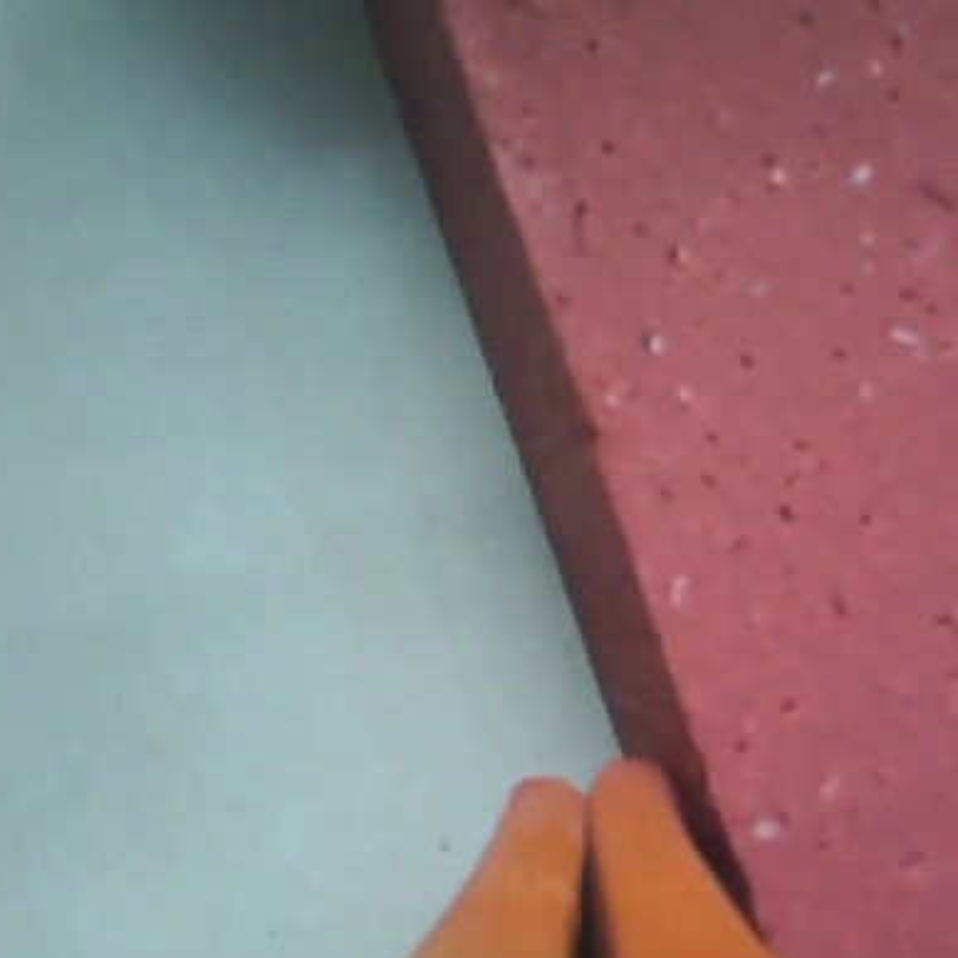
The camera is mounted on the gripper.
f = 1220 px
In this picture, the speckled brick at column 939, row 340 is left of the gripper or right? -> right
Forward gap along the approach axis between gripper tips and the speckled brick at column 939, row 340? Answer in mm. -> about 17 mm
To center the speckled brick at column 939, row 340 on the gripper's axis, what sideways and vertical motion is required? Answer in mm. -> 34 mm right, then 49 mm up
